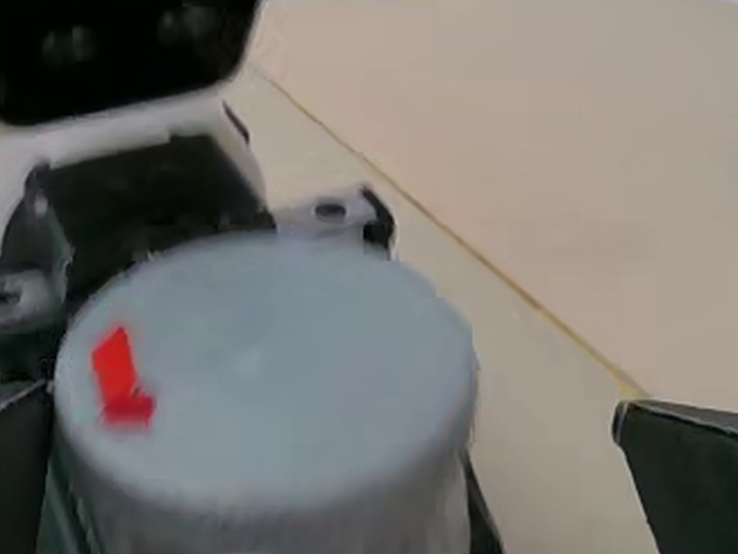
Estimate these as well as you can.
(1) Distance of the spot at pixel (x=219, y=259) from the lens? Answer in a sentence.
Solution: From the lens, the spot at pixel (x=219, y=259) is about 11 centimetres away.
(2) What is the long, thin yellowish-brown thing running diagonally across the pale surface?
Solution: It is a line or seam on the surface.
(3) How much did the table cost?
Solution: Can't tell from the photo.
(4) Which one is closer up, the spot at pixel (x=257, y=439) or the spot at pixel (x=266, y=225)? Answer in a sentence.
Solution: Between the spot at pixel (x=257, y=439) and the spot at pixel (x=266, y=225), the one closer to the camera is the spot at pixel (x=257, y=439).
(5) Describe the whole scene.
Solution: A grey, round-topped object fills much of the lower left, with a small red shape on its top. Dark and light mechanical parts surround it, and a pale beige surface with a thin yellowish-brown line running diagonally across it lies behind.
